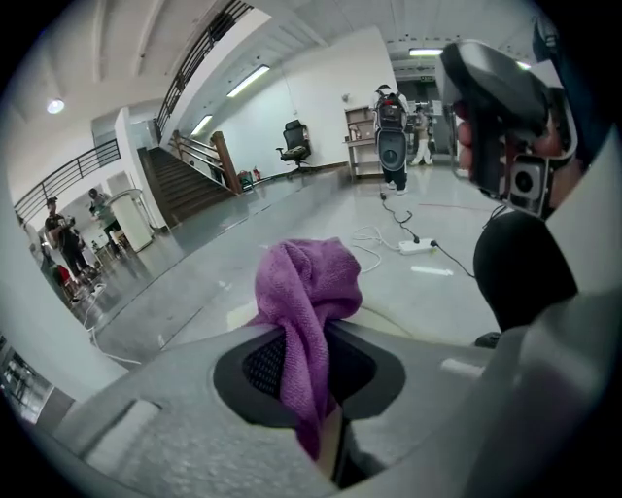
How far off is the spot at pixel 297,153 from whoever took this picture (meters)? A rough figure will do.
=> approx. 2.38 meters
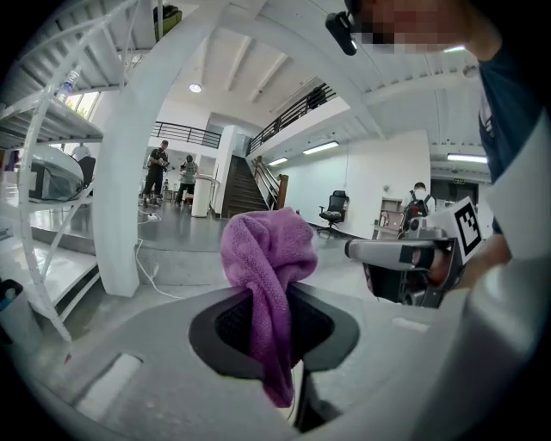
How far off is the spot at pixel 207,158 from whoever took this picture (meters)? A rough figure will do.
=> approx. 5.65 meters
